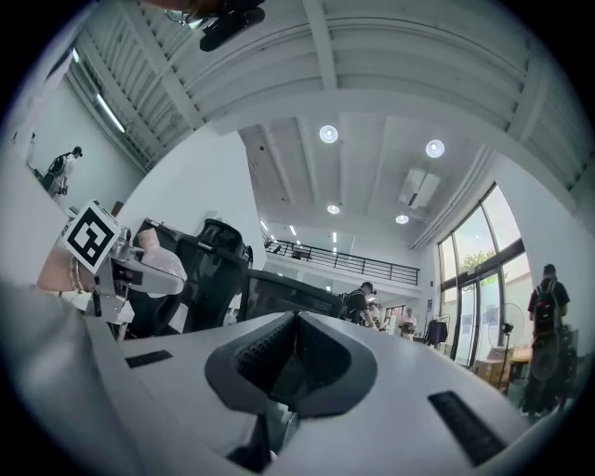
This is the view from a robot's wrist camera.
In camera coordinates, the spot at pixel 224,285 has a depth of 0.7m.
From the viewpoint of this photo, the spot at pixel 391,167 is 4.1m away.
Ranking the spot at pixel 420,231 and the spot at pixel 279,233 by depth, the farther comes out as the spot at pixel 279,233.
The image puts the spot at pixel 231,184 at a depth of 2.7m.
